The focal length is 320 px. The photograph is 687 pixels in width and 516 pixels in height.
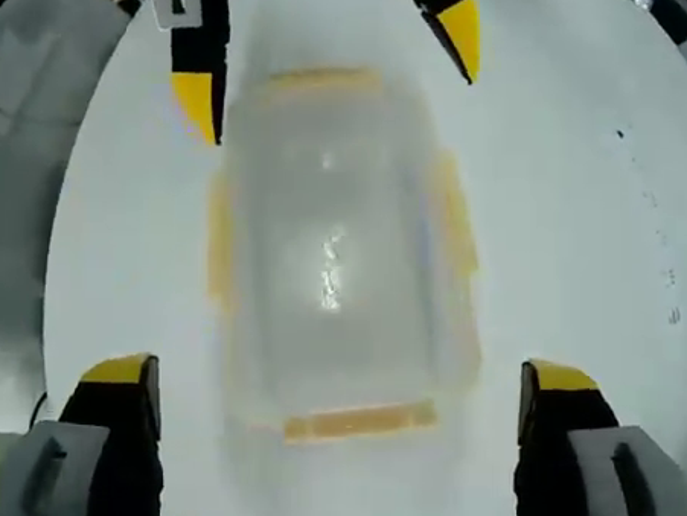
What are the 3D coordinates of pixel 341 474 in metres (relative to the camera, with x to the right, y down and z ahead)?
(0.000, 0.143, 0.178)

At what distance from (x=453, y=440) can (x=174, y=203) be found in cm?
26.0

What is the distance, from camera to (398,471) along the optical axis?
7.02 inches

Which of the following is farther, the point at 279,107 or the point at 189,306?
the point at 279,107

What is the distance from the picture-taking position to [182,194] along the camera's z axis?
0.715 feet

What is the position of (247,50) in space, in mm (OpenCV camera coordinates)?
(-92, -197, 253)

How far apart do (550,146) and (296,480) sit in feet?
1.08

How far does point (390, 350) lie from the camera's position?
19.7 cm

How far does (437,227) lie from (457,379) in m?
0.10

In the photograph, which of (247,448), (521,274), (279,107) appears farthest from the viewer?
(279,107)

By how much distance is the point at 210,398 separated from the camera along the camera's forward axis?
187 mm

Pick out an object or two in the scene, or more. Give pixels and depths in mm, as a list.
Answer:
- container [334, 256]: 210 mm

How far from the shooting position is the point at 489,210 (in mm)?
218

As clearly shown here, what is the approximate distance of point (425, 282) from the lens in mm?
207

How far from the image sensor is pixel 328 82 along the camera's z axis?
24.2 cm

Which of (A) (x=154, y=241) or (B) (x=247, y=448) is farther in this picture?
(A) (x=154, y=241)

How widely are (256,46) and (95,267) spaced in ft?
0.82

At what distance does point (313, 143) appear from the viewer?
22.8 cm
